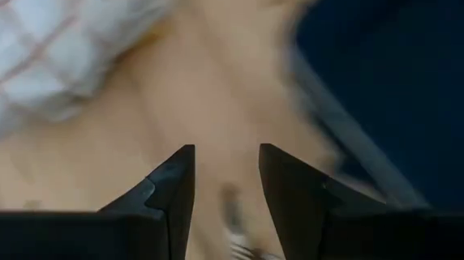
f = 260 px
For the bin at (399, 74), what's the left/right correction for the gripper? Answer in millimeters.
Right: 204 millimetres
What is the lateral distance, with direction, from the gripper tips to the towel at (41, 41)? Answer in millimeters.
Left: 168 millimetres
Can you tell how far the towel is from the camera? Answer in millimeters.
About 255 millimetres
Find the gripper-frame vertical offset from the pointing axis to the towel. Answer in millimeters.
Up: 32 millimetres
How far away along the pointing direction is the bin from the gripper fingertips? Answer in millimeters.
About 187 millimetres
